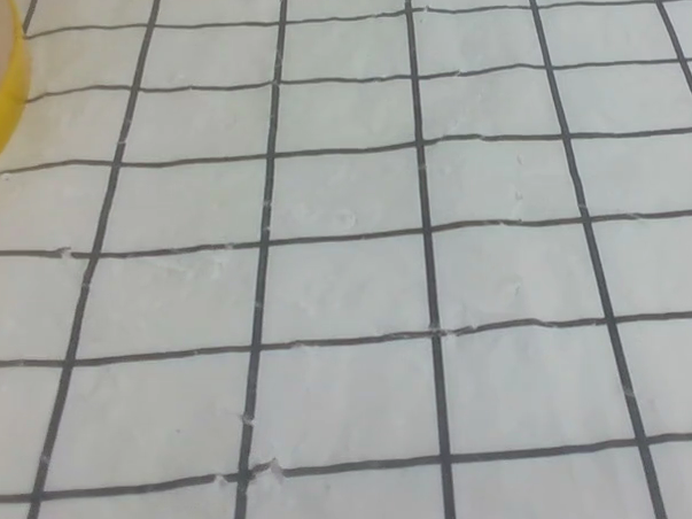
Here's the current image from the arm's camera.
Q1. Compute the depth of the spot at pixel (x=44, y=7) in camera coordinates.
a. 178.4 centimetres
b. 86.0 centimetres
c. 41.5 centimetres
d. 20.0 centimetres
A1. c.

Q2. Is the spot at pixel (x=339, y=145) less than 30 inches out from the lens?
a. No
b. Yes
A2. b.

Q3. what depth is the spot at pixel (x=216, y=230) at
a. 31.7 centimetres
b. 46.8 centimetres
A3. a.

